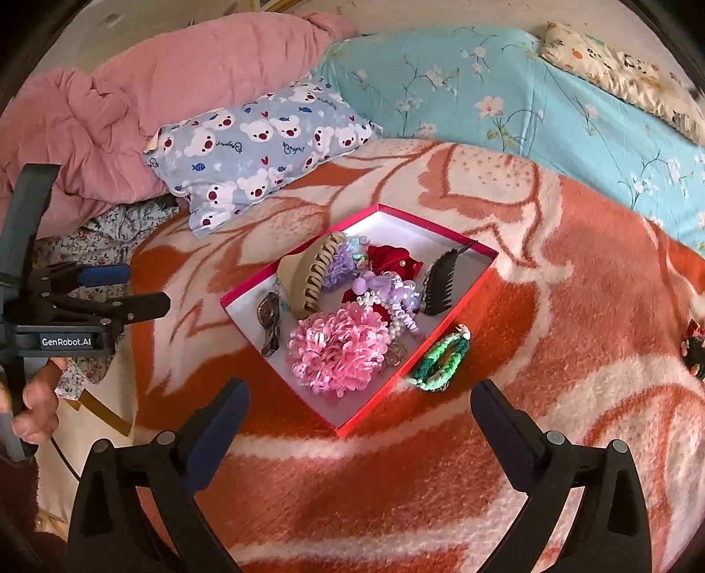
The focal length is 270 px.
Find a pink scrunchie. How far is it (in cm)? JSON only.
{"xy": [336, 351], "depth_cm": 23.0}
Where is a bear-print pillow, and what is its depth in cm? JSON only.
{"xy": [226, 158], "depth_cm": 45.4}
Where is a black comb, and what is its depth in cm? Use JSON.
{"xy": [436, 295], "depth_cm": 28.4}
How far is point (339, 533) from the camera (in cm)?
13.6
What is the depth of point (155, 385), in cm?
26.1
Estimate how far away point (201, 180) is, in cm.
45.2
